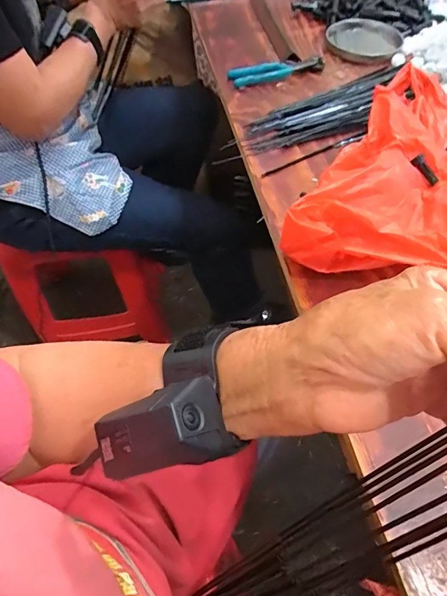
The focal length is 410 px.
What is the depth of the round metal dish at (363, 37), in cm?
73.0
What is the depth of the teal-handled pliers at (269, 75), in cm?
67.0
